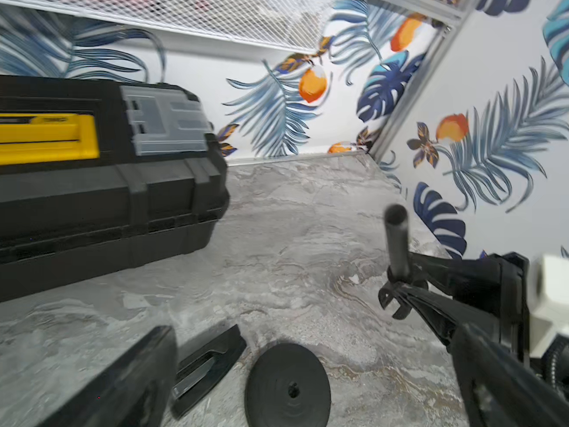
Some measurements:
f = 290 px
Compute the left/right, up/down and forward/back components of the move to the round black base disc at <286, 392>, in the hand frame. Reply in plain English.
39 mm left, 314 mm down and 157 mm forward to reach the round black base disc at <286, 392>.
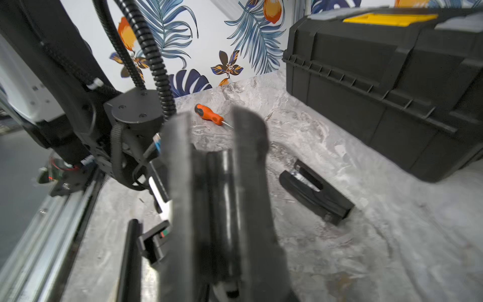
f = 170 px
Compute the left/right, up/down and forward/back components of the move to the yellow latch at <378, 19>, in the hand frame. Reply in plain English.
257 mm right, 145 mm up and 307 mm forward to reach the yellow latch at <378, 19>.
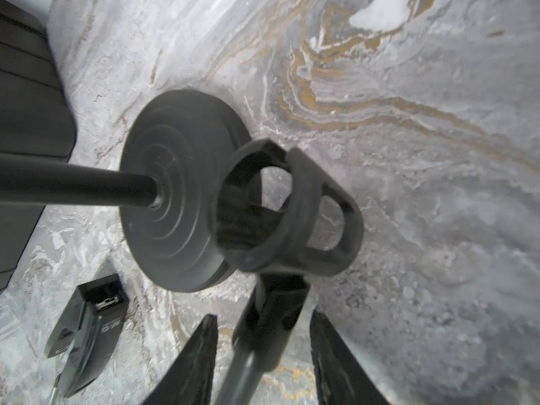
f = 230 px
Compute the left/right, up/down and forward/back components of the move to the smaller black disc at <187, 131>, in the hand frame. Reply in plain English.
44 mm left, 63 mm up and 62 mm forward to reach the smaller black disc at <187, 131>.
